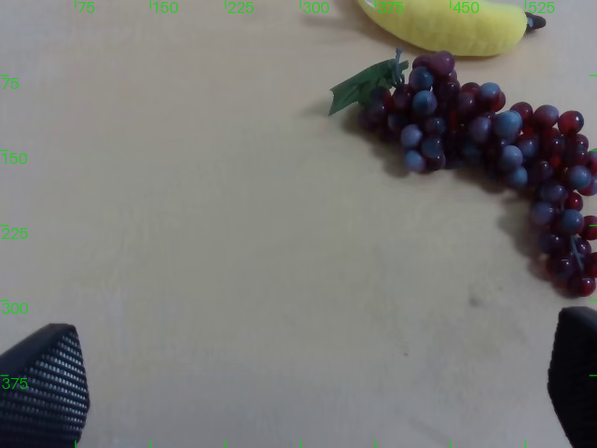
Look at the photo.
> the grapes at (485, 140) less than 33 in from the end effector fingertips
Yes
